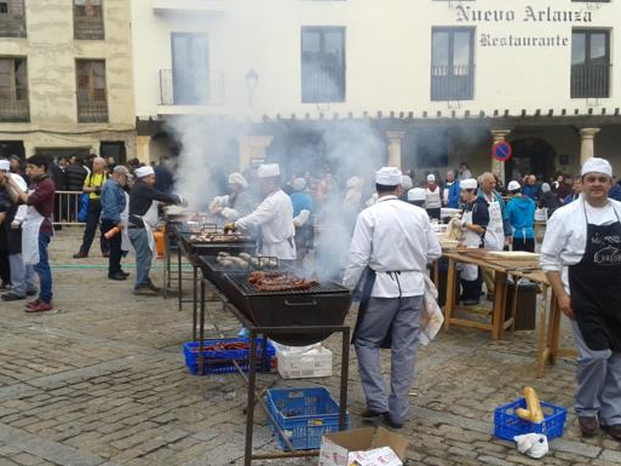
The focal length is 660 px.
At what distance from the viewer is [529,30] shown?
21446mm

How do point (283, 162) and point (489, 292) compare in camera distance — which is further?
point (283, 162)

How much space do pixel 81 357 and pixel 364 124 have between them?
16.1 meters

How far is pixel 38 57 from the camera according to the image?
2292 centimetres

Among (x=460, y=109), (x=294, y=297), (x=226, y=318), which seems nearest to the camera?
(x=294, y=297)

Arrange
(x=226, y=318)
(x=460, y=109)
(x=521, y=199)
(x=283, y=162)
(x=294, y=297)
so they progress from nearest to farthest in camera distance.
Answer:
(x=294, y=297) < (x=226, y=318) < (x=521, y=199) < (x=283, y=162) < (x=460, y=109)

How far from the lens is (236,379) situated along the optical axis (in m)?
5.57

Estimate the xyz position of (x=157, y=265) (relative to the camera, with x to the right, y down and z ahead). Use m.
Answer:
(-2.73, 0.59, 11.77)

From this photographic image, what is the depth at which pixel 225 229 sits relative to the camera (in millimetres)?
6896

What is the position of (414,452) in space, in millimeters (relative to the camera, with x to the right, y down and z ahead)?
(658, 1386, 4176)

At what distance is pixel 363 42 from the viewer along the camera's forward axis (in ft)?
68.7

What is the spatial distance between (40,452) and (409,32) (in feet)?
63.0

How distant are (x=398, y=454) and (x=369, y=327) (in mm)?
1046

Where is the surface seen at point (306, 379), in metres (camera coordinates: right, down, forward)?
(-0.03, 1.24, 5.56)

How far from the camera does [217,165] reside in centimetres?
1389

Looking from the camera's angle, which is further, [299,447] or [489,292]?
[489,292]

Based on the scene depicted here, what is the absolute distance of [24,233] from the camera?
783 cm

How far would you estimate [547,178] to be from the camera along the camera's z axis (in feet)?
79.7

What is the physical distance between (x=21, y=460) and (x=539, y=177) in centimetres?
2300

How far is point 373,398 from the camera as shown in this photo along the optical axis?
4568mm

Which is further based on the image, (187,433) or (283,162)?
(283,162)

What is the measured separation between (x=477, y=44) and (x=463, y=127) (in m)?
2.75

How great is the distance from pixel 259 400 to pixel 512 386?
7.46 ft
